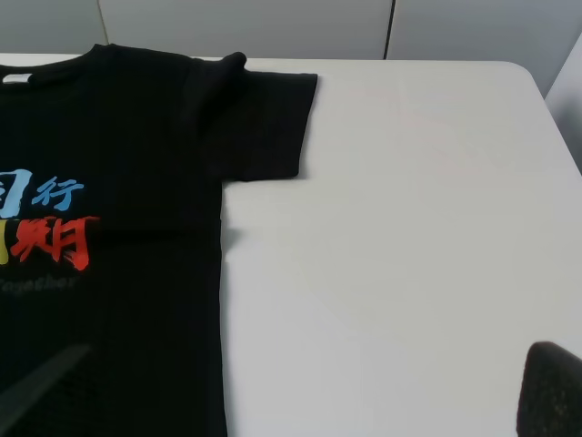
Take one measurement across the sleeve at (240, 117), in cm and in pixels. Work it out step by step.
True span ≈ 12.9 cm
Edges: (185, 106), (305, 131)
Span in pixels = √((305 - 185)² + (131 - 106)²) = 123 px
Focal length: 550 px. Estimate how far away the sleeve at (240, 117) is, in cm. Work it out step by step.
Depth = focal length × true span / span in pixels = 550 × 12.9 / 123 = 57.7 cm
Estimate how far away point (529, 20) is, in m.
0.727
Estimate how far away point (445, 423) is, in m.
0.380
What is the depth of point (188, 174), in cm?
53.0
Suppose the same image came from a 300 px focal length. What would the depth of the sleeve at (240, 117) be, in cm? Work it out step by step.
Depth = focal length × true span / span in pixels = 300 × 12.9 / 123 = 31.5 cm
